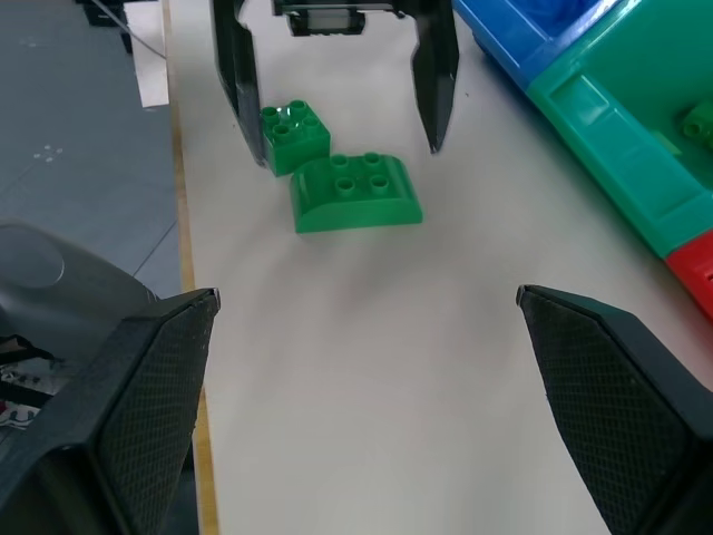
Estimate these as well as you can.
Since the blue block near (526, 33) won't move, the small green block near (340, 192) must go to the right in the image to meet it.
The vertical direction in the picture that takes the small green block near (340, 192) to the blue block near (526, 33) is up.
